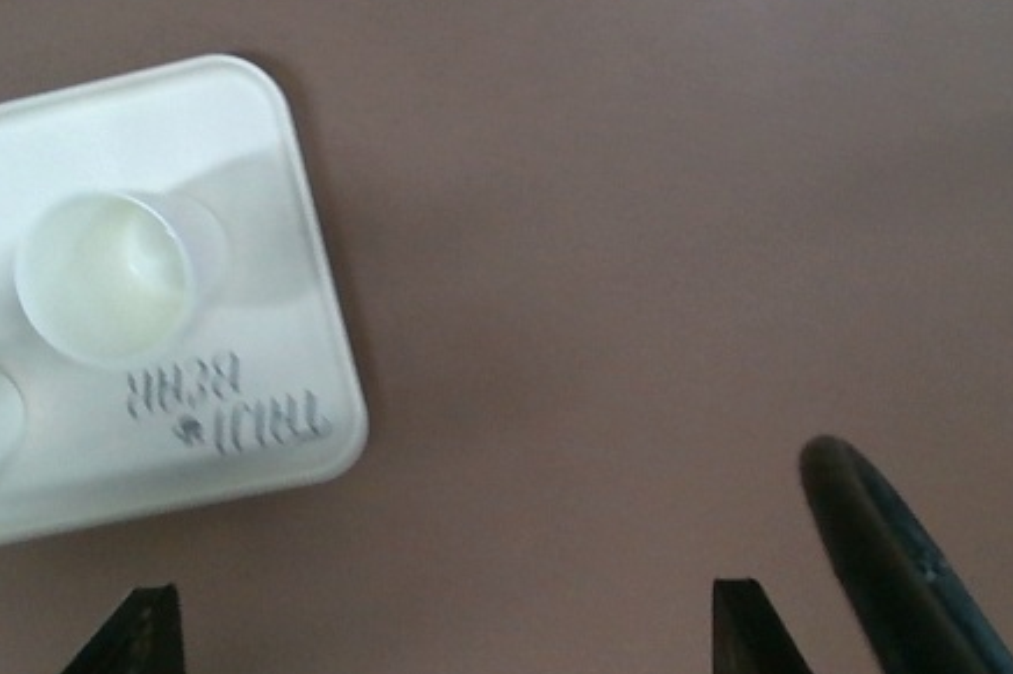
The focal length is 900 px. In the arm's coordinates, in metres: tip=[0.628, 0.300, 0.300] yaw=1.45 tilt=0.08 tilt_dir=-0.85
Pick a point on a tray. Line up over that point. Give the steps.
Tray: at (254, 407)
Going straight down, the gripper lands at: (507, 282)
Error right in the picture ≈ -0.132 m
Error up in the picture ≈ -0.064 m
Picture right, in the arm's axes = (cos(yaw), sin(yaw)) = (cos(1.45), sin(1.45)) = (0.121, 0.993)
Picture up, in the arm's axes = (-sin(yaw), cos(yaw)) = (-0.993, 0.121)
Move = error right * picture right + error up * picture up = -0.132 * (0.121, 0.993) + (-0.064) * (-0.993, 0.121) = (0.048, -0.139) m
Goal = tip + move = (0.628, 0.300) + (0.048, -0.139) = (0.676, 0.161) m
Distance to move = sqrt(0.048^2 + (-0.139)^2) = 0.147 m
Lined up already (within 0.02 m)? 0.147 >= 0.02, so no
